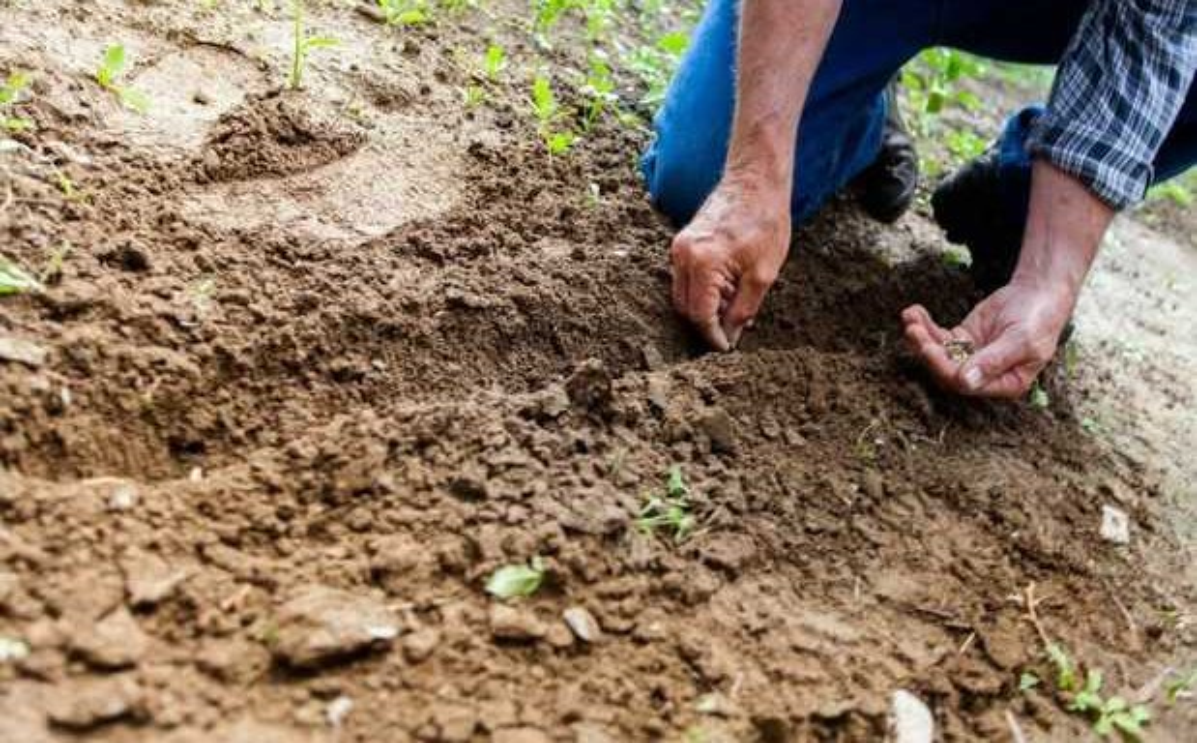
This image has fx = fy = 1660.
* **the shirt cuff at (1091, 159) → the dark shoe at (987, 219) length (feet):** 0.7
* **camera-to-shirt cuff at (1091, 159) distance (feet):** 4.7
